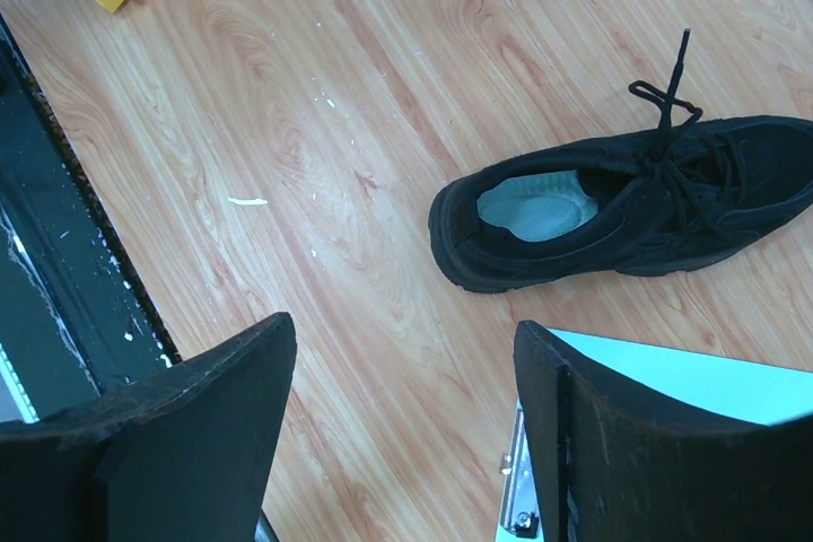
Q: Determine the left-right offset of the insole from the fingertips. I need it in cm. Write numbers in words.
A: Right by nine centimetres
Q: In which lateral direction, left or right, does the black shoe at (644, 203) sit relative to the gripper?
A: Right
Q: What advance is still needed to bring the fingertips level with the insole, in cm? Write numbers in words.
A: Seventeen centimetres
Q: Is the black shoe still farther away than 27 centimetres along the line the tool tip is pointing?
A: No
